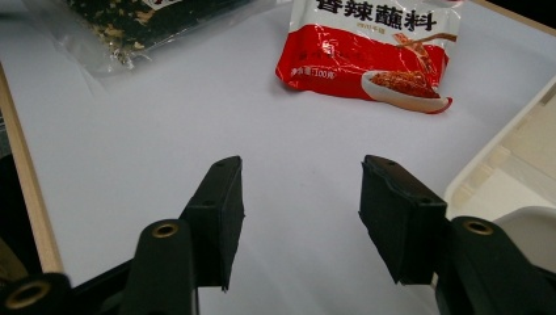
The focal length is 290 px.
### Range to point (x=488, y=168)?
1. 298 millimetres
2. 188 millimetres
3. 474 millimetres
2

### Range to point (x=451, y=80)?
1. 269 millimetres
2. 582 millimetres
1

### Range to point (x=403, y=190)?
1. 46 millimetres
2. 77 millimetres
2

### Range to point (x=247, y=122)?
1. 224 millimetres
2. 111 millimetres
1

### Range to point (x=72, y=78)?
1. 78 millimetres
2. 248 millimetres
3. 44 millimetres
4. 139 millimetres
2

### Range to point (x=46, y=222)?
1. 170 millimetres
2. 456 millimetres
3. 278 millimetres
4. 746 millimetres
1

